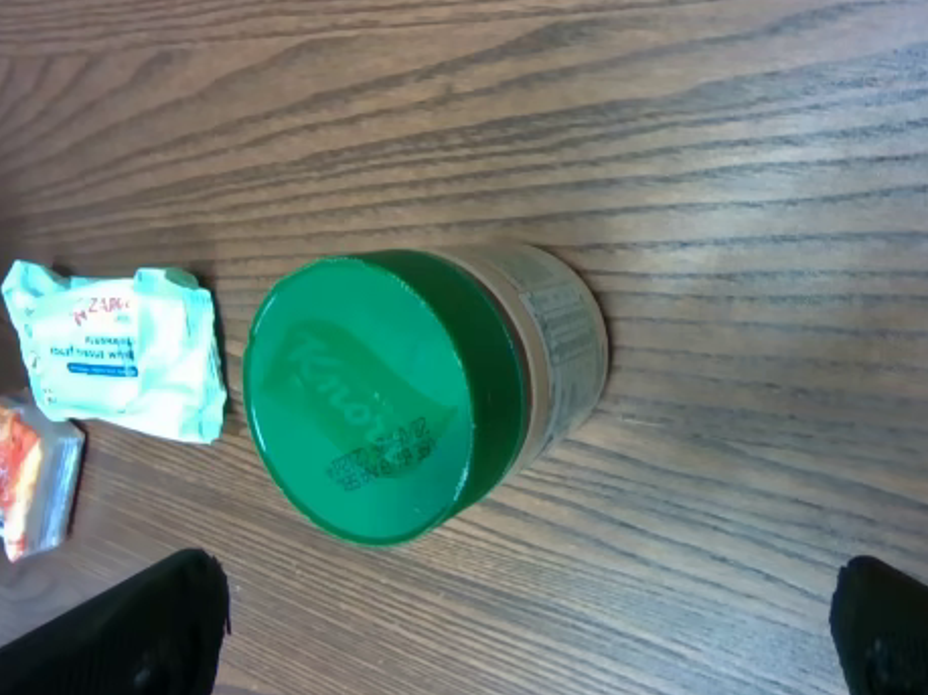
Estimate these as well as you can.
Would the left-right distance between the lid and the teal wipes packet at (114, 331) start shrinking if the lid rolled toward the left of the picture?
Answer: yes
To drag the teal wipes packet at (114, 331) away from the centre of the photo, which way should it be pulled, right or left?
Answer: left
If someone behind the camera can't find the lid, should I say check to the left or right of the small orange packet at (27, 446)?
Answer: right
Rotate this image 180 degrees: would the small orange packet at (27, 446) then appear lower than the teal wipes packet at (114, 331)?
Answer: no
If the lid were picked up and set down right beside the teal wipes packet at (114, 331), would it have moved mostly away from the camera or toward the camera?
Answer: away from the camera
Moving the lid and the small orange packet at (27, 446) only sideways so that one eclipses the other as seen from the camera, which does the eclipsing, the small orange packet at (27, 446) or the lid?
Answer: the lid
